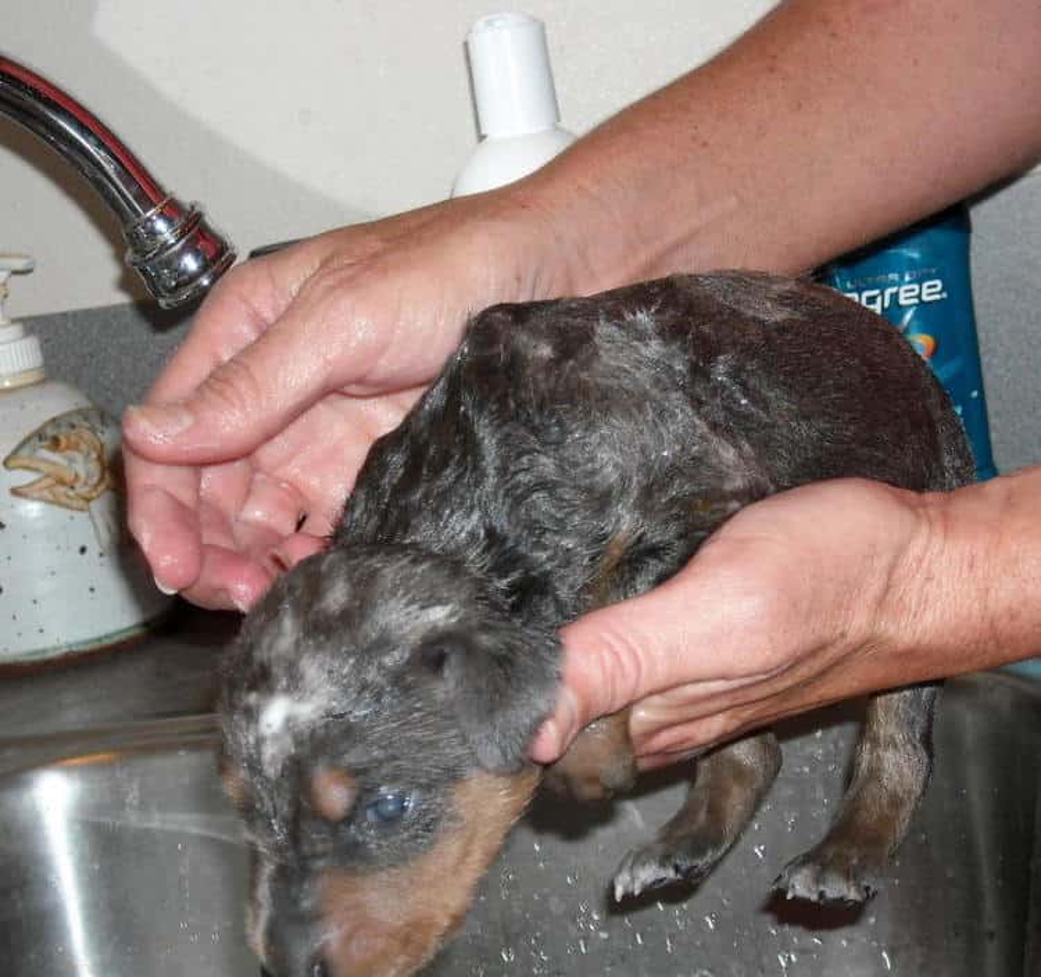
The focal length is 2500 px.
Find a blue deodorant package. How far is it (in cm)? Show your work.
Location: (929, 310)
Opposite edges: (893, 235), (995, 473)
Apparent size = sqrt((995 - 893)^2 + (473 - 235)^2) = 259 px
Physical size ≈ 9.4 cm
Depth = focal length * physical size / apparent size = 2500 * 9.4 / 259 = 90.7 cm
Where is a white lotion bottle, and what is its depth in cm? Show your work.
Location: (511, 103)
Opposite edges: (505, 183), (515, 14)
Apparent size = sqrt((515 - 505)^2 + (183 - 14)^2) = 169 px
Physical size ≈ 5.9 cm
Depth = focal length * physical size / apparent size = 2500 * 5.9 / 169 = 87.3 cm
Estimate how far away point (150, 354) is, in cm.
97.2
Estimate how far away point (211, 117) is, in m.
0.97
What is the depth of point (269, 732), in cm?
59.0
